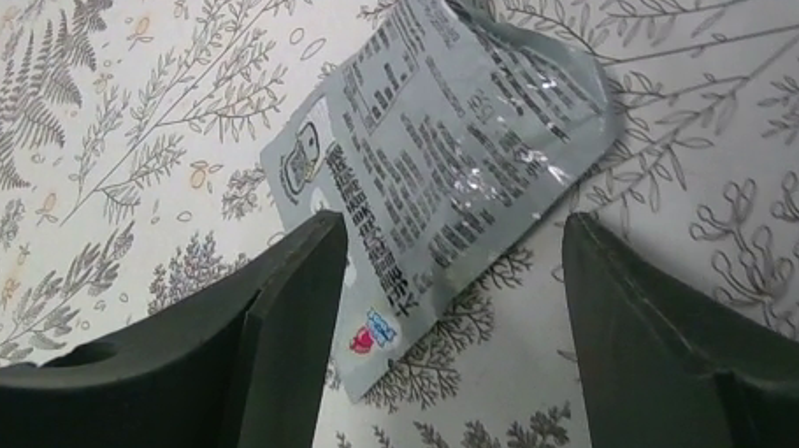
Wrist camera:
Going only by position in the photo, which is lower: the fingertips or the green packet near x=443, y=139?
In the photo, the fingertips appear lower than the green packet near x=443, y=139.
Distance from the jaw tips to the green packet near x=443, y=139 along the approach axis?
Close to 2.3 cm.
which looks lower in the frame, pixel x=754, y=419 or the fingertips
In the frame, pixel x=754, y=419 appears lower than the fingertips.
